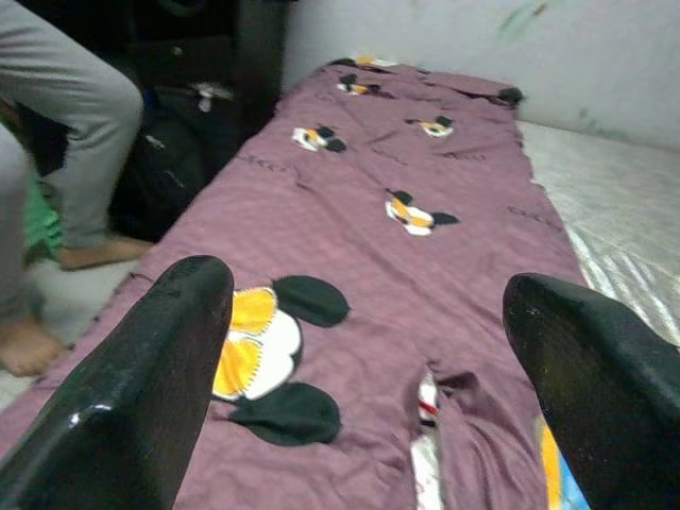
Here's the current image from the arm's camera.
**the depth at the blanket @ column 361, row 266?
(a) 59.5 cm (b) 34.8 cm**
(a) 59.5 cm

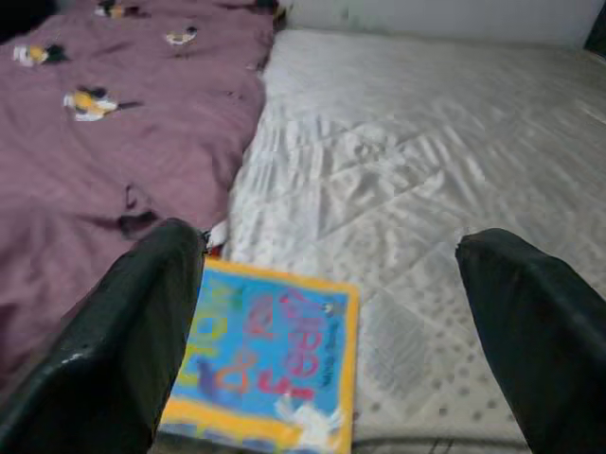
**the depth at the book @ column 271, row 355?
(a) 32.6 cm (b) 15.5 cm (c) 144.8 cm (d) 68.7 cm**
(a) 32.6 cm

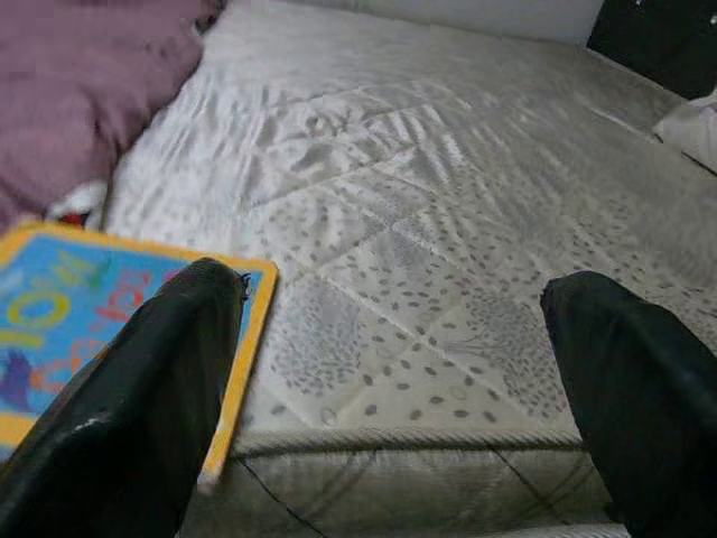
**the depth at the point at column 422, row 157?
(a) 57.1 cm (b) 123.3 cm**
(a) 57.1 cm

